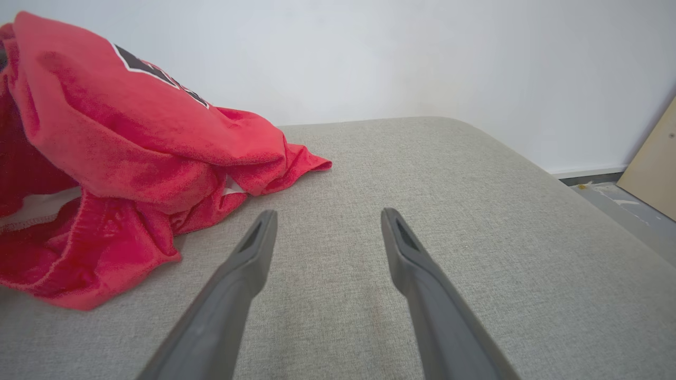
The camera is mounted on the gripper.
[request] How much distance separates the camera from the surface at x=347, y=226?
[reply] It's about 22.9 cm away.
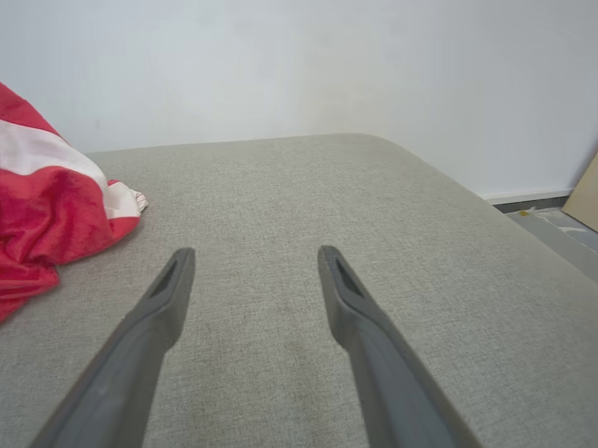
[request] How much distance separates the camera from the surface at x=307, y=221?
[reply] It's about 28.5 cm away.
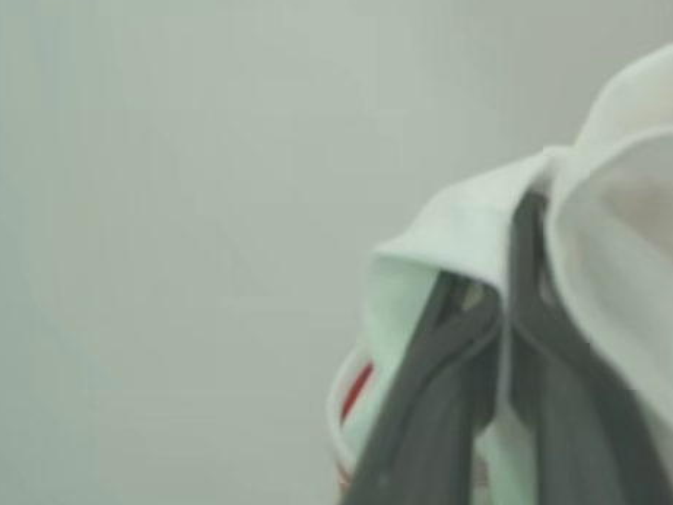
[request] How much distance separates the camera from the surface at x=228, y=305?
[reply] It's about 49.4 cm away.
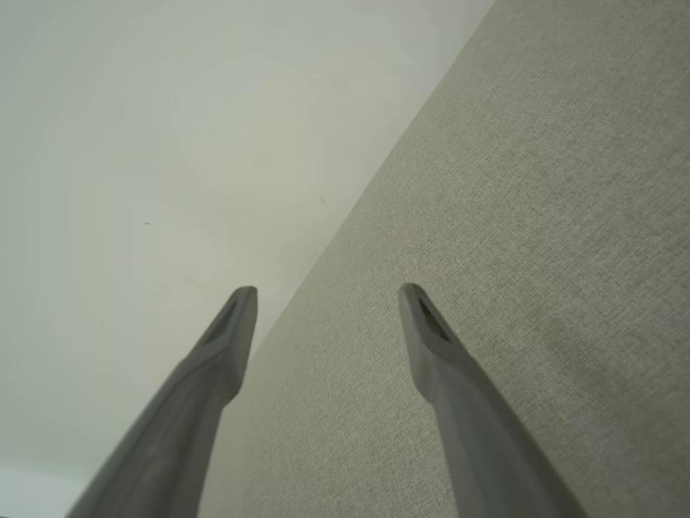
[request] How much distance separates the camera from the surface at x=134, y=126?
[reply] It's about 54.7 cm away.
